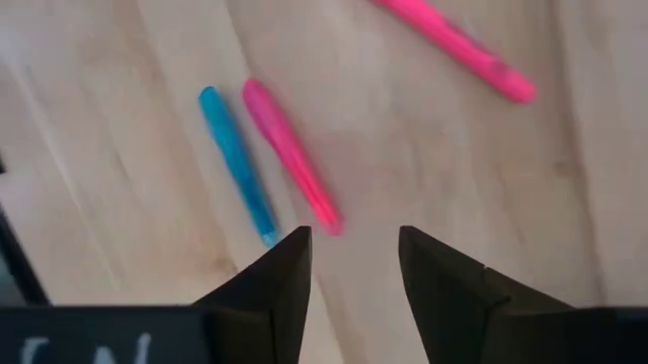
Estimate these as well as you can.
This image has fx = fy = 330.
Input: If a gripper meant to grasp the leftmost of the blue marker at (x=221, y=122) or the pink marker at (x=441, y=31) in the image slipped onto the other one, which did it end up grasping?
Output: the pink marker
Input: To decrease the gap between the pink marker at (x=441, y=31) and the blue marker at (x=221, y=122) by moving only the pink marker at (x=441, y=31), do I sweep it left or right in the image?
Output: left
